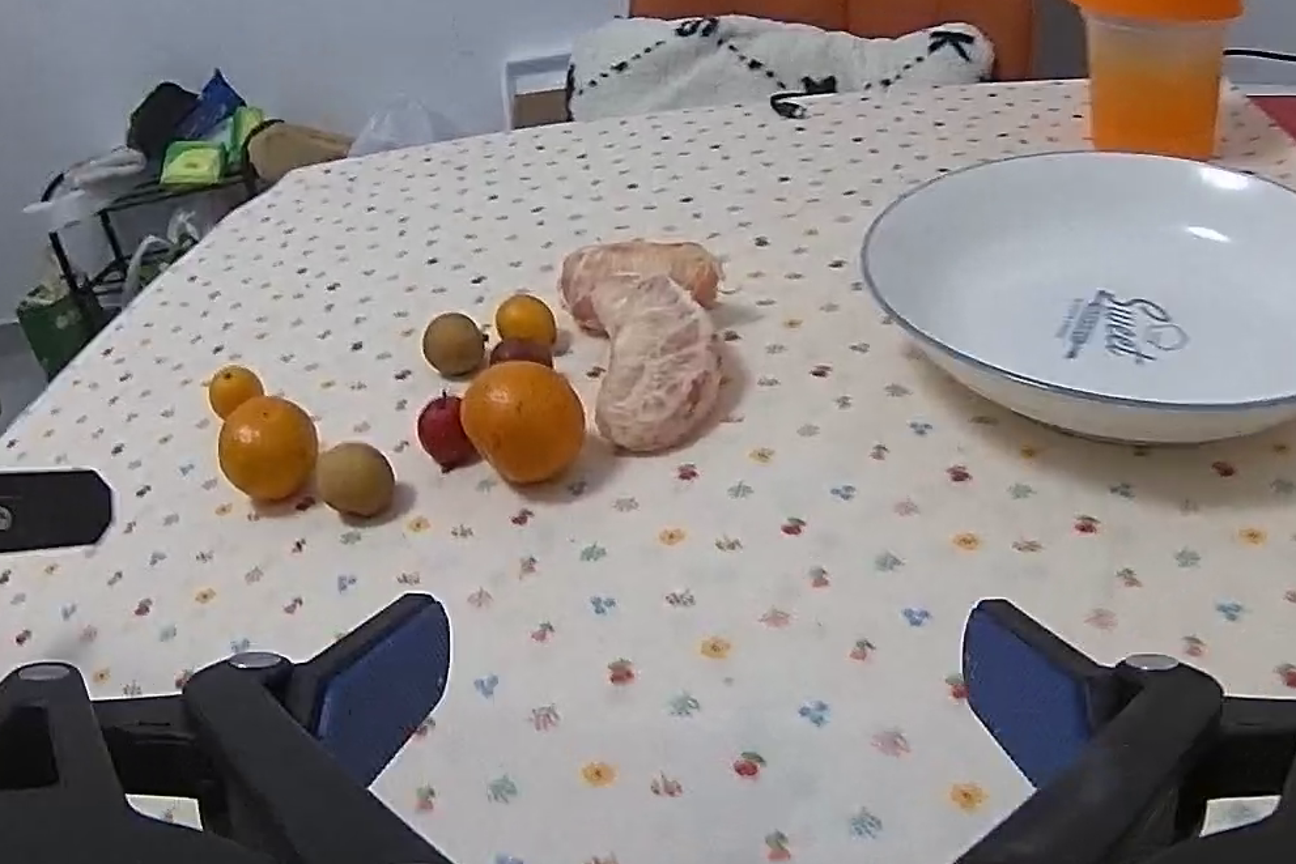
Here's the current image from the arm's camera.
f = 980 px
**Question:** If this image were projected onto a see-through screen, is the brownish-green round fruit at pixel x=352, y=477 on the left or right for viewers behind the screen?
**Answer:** right

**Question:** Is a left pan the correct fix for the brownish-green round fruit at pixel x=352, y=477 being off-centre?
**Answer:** yes

